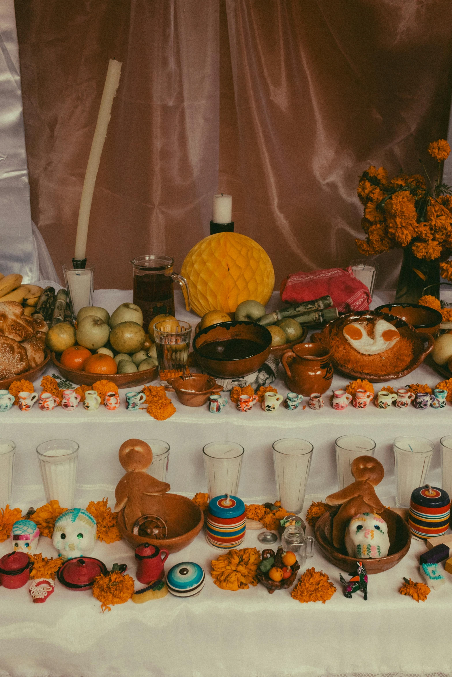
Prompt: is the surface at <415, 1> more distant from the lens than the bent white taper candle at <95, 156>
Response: yes

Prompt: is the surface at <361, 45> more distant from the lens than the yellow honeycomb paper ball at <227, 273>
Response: yes

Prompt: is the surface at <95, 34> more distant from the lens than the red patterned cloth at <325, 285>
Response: yes

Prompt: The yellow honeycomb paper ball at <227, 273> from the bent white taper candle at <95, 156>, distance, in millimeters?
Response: 378

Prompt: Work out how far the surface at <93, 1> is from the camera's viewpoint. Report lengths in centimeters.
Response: 260.0

